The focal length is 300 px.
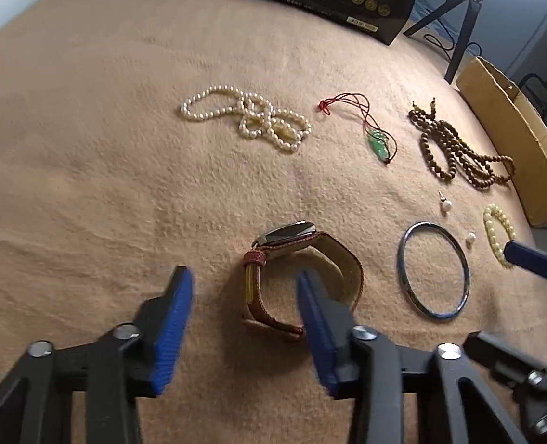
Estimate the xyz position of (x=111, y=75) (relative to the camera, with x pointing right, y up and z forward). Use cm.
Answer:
(-11.4, 10.5, 17.1)

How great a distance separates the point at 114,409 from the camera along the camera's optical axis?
4.8 cm

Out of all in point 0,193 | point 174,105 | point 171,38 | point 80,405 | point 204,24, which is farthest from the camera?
point 204,24

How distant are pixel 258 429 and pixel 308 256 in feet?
0.303

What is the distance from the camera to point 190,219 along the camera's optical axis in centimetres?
14.5

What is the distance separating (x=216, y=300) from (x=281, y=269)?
3.6 centimetres

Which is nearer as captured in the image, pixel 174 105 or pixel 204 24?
pixel 174 105

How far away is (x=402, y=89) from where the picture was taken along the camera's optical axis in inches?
11.15

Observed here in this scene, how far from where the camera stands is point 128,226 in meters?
0.133

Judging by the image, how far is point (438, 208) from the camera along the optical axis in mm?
209

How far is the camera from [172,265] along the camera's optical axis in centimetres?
13.3

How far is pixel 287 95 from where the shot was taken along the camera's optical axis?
0.212 meters

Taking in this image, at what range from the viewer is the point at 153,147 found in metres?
0.156

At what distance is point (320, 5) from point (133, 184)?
1.118 feet

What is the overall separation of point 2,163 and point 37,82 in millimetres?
77

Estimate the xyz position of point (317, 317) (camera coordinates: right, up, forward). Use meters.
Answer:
(0.014, -0.031, 0.092)

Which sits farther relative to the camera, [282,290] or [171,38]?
[171,38]
